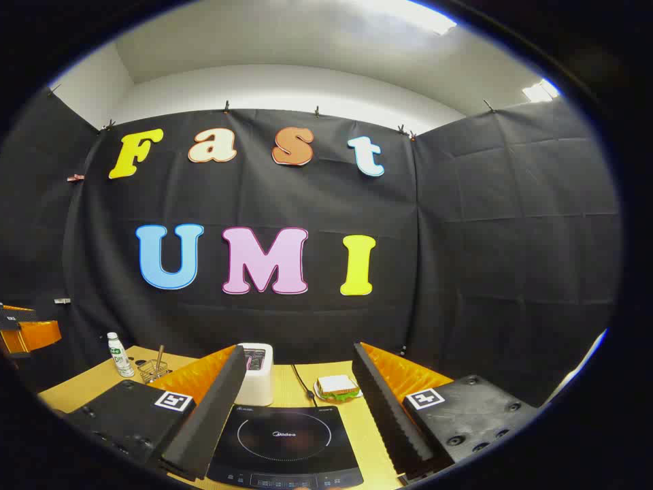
depth to point (296, 324):
88.0 centimetres
point (150, 285) observed depth:
70.1 centimetres
the sandwich located at (337, 388) observed depth:
50.2 centimetres
sensor-to-point (393, 275) distance:
104.6 centimetres
more remote of point (398, 128) and point (307, 344):
point (398, 128)
